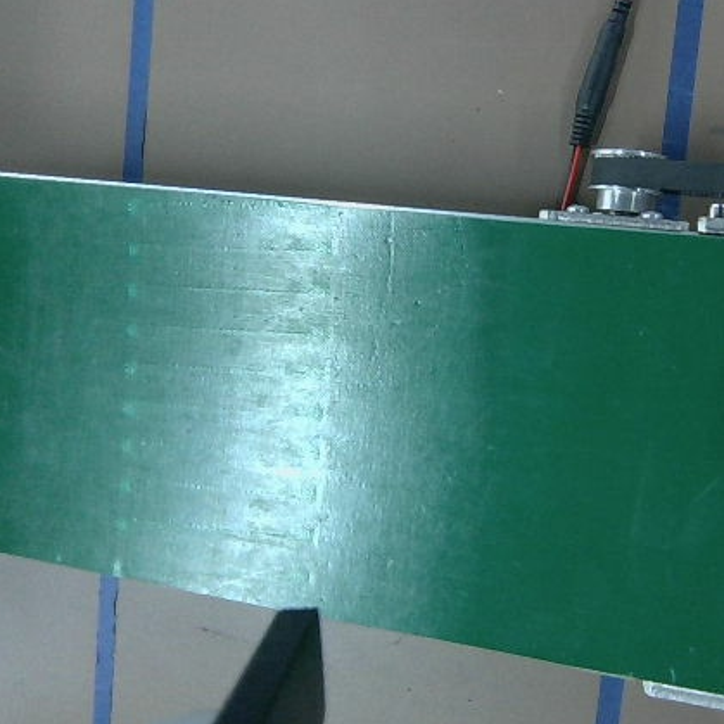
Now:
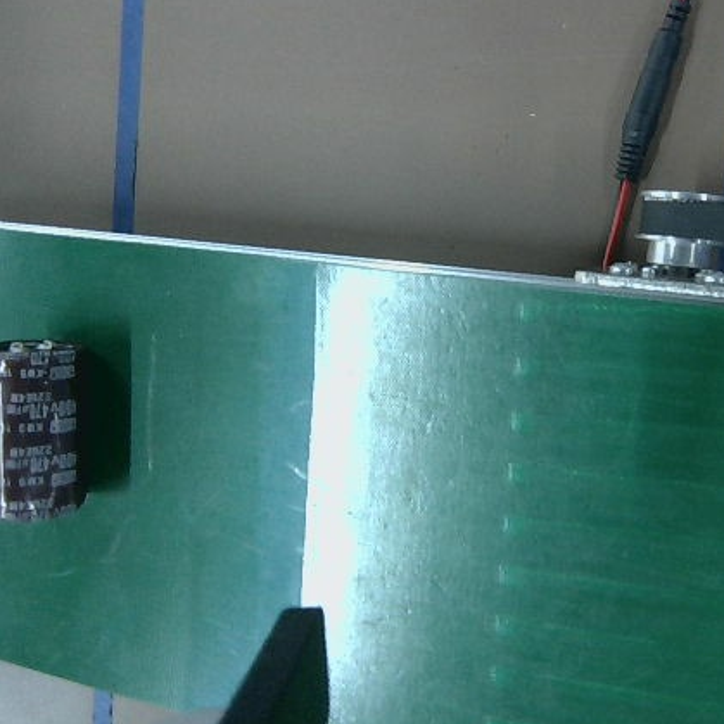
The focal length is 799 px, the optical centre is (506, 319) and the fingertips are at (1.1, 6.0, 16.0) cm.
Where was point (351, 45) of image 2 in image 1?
[343, 30]
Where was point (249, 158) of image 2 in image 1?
[250, 122]
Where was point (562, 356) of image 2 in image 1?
[527, 277]
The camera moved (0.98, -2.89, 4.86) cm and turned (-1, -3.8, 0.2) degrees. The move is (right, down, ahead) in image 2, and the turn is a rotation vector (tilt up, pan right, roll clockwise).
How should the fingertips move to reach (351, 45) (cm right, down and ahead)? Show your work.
Same point in image 1: (343, 30)
Lens distortion: small
Without the rotation = (343, 30) rotated by (1, 3.8, -0.2) degrees = (396, 18)
Disparity in x = 396 - 351 = 45 px
Pixels from centre = 396 - 506 = -110 px
Depth = (focal length * move right - pixels from centre * move ahead) / disparity = (799 * 0.98 - (-110) * 4.86) / 45 = (783.02 - (-534.6)) / 45 = 1317.62 / 45 = 29.3 cm
Right of the camera = (x - centre x) * depth / focal length = (351 - 506) * 29.3 / 799 = -5.7 cm
Down from the camera = (y - centre y) * depth / focal length = (45 - 319) * 29.3 / 799 = -10.0 cm
From the fingertips = (right, down, depth) - fingertips = (-5.7, -10.0, 29.3) - (1.1, 6.0, 16.0) = (-6.8, -16.0, 13.3) cm
Between the fingers? no
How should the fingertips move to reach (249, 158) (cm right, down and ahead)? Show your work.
Same point in image 1: (250, 122)
Lens distortion: small
Without the rotation = (250, 122) rotated by (1, 3.8, -0.2) degrees = (306, 112)
Disparity in x = 306 - 249 = 57 px
Pixels from centre = 306 - 506 = -200 px
Depth = (focal length * move right - pixels from centre * move ahead) / disparity = (799 * 0.98 - (-200) * 4.86) / 57 = (783.02 - (-972)) / 57 = 1755.02 / 57 = 30.8 cm
Right of the camera = (x - centre x) * depth / focal length = (249 - 506) * 30.8 / 799 = -9.9 cm
Down from the camera = (y - centre y) * depth / focal length = (158 - 319) * 30.8 / 799 = -6.2 cm
From the fingertips = (right, down, depth) - fingertips = (-9.9, -6.2, 30.8) - (1.1, 6.0, 16.0) = (-11.0, -12.2, 14.8) cm
Between the fingers? no
